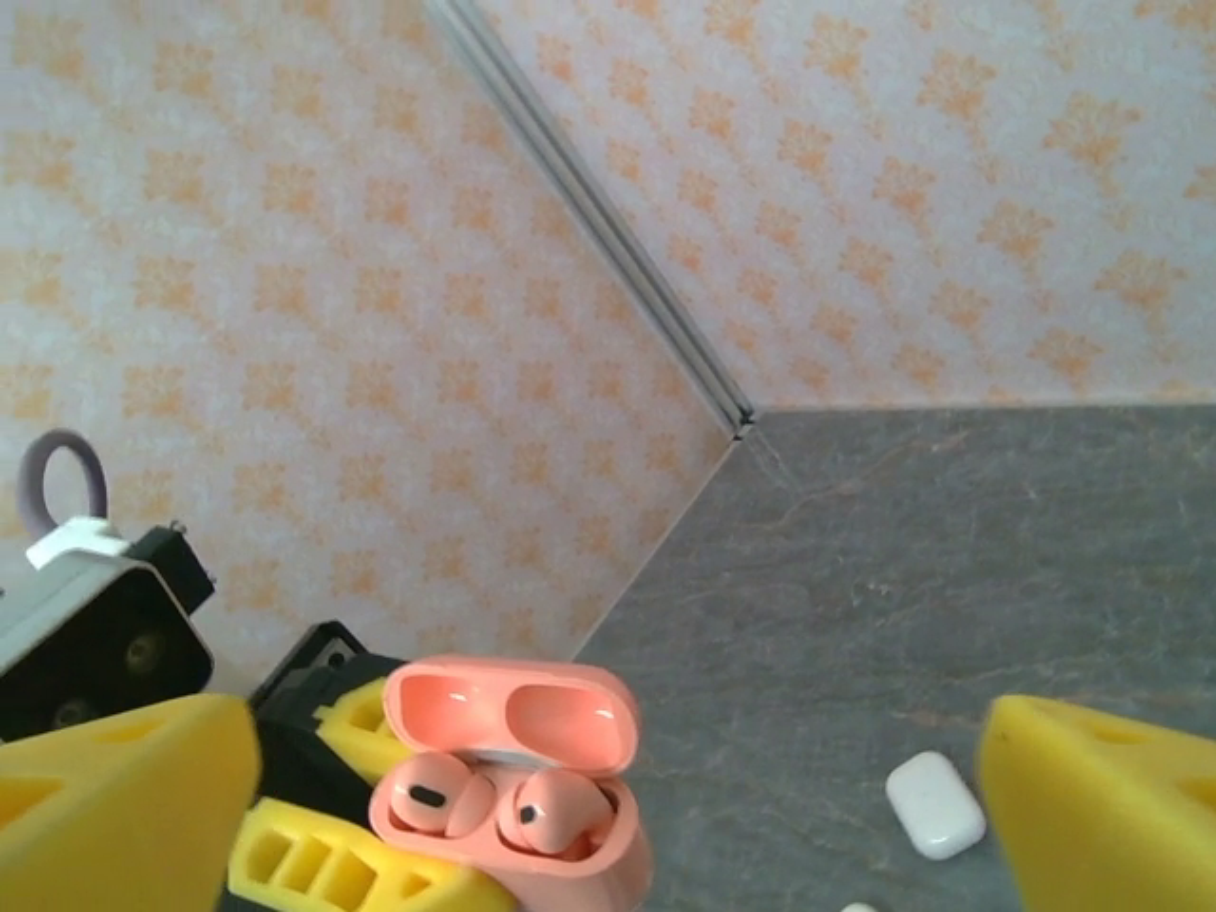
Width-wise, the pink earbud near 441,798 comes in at 2.0 centimetres.
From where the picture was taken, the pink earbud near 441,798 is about 15.2 centimetres away.
